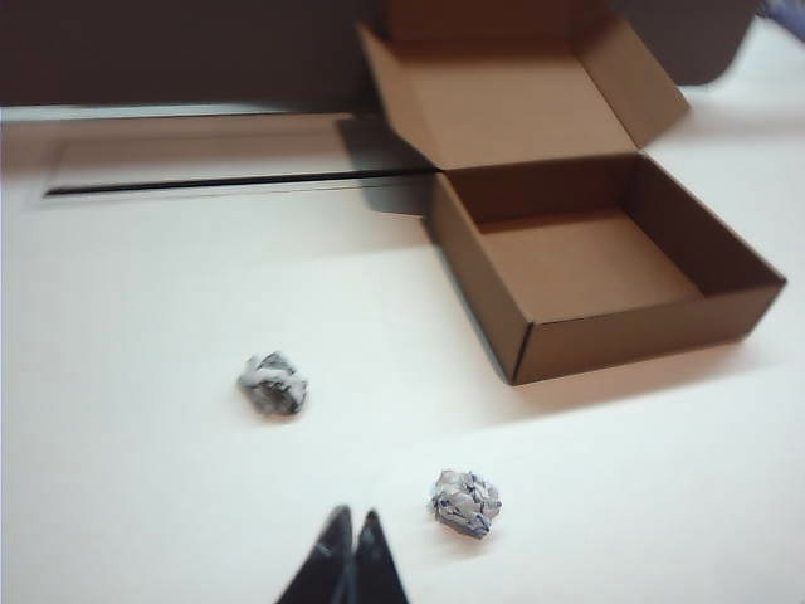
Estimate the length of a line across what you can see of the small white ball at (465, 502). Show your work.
Real size ≈ 3.7 cm
Endpoints: (434, 487), (496, 518)
Apparent size = √((496 - 434)² + (518 - 487)²) = 69 px
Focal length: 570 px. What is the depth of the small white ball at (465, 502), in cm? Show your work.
Distance = focal length × real size / apparent size = 570 × 3.7 / 69 = 30.6 cm
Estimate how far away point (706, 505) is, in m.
0.344
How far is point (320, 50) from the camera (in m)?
0.603
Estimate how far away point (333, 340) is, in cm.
41.5
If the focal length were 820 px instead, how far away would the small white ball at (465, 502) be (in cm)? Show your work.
Distance = focal length × real size / apparent size = 820 × 3.7 / 69 = 44.0 cm
